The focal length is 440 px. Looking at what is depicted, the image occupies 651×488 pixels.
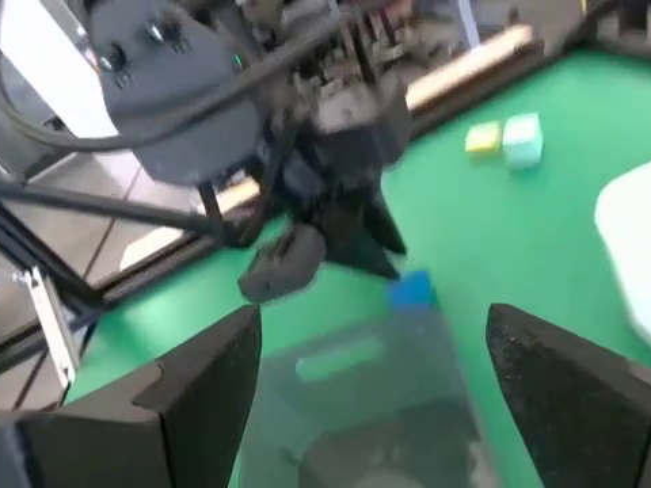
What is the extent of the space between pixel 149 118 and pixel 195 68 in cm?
2.9

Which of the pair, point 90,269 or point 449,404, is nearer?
point 449,404

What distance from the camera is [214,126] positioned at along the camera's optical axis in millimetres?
191

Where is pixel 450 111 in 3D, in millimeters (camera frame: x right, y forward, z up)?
(155, 541, 164)

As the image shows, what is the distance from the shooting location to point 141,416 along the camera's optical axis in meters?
0.055

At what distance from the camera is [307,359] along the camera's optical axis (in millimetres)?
257

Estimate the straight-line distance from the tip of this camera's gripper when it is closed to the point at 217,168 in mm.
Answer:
121

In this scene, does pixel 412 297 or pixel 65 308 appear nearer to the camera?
pixel 412 297

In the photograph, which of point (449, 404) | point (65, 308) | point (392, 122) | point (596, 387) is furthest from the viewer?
point (65, 308)

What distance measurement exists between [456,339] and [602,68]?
0.377 meters

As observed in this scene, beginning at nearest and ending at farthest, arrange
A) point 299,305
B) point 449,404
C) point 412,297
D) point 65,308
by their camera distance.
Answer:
point 449,404 < point 412,297 < point 299,305 < point 65,308

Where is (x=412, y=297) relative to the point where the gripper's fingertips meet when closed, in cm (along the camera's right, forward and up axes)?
(5.4, 22.2, -2.1)

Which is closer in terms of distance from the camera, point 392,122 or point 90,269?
point 392,122

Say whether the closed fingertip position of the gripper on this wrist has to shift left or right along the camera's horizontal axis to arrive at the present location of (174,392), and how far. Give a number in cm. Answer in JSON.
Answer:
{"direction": "left", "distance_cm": 3.3}

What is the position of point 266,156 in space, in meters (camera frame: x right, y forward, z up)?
(-0.034, 0.257, 0.051)

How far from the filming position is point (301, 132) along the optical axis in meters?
0.259

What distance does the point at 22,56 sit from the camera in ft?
13.980

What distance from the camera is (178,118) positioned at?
0.183 m

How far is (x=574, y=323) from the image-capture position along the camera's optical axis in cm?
27.4

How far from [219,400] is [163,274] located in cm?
53.7

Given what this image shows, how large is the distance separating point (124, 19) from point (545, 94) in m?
0.466

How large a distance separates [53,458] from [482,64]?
2.192ft

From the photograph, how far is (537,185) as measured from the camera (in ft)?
1.271

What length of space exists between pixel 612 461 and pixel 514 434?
200 millimetres

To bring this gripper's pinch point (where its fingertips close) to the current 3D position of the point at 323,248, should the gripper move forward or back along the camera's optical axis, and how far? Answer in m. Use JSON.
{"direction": "forward", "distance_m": 0.137}

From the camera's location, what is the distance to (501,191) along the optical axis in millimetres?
404

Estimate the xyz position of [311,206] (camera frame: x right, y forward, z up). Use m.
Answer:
(-0.009, 0.275, 0.023)
